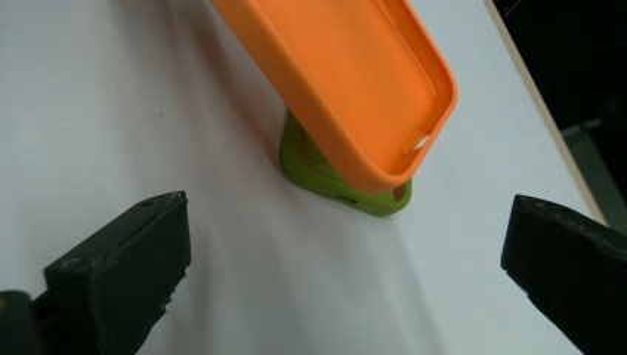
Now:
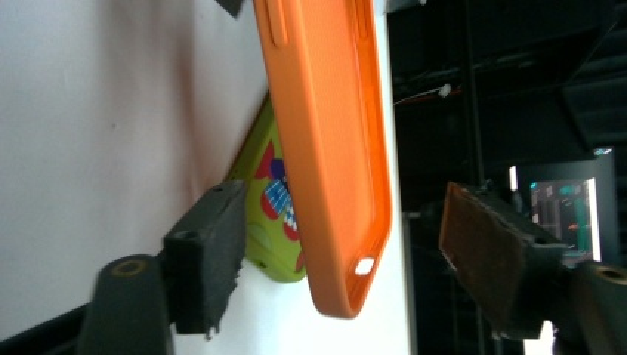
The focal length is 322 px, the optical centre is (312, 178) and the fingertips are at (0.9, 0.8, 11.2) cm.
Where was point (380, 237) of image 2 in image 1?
[443, 108]
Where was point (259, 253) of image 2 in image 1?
[341, 189]
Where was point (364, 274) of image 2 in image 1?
[419, 147]
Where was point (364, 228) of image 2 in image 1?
[422, 110]
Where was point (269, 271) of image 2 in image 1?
[362, 206]
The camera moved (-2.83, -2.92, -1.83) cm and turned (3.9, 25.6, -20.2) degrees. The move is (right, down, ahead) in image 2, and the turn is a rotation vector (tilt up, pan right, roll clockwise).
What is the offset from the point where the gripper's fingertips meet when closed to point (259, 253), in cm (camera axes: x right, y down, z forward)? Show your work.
Same point in image 1: (341, 189)
Lens distortion: small
Corrected for the turn = (341, 189) rotated by (-3.9, -25.6, 20.2) degrees = (184, 196)
Parallax in x = 184 - 259 = -75 px
Pixels from centre = 184 - 312 = -128 px
Depth = (focal length * move right - pixels from centre * move ahead) / parallax = (322 * (-2.83) - (-128) * (-1.83)) / (-75) = (-911.26 - 234.24) / (-75) = -1145.5 / (-75) = 15.3 cm
Right of the camera = (x - centre x) * depth / focal length = (259 - 312) * 15.3 / 322 = -2.5 cm
Down from the camera = (y - centre y) * depth / focal length = (253 - 178) * 15.3 / 322 = 3.6 cm
Offset = (right, down, depth) - fingertips = (-2.5, 3.6, 15.3) - (0.9, 0.8, 11.2) = (-3.4, 2.8, 4.1) cm
If I closed now, would that point be between the fingertips? no
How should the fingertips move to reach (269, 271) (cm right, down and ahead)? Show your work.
Same point in image 1: (362, 206)
Lens distortion: small
Corrected for the turn = (362, 206) rotated by (-3.9, -25.6, 20.2) degrees = (200, 220)
Parallax in x = 200 - 269 = -69 px
Pixels from centre = 200 - 312 = -112 px
Depth = (focal length * move right - pixels from centre * move ahead) / parallax = (322 * (-2.83) - (-112) * (-1.83)) / (-69) = (-911.26 - 204.96) / (-69) = -1116.22 / (-69) = 16.2 cm
Right of the camera = (x - centre x) * depth / focal length = (269 - 312) * 16.2 / 322 = -2.2 cm
Down from the camera = (y - centre y) * depth / focal length = (271 - 178) * 16.2 / 322 = 4.7 cm
Offset = (right, down, depth) - fingertips = (-2.2, 4.7, 16.2) - (0.9, 0.8, 11.2) = (-3.1, 3.9, 5.0) cm
If I closed now, would that point be between the fingertips? no
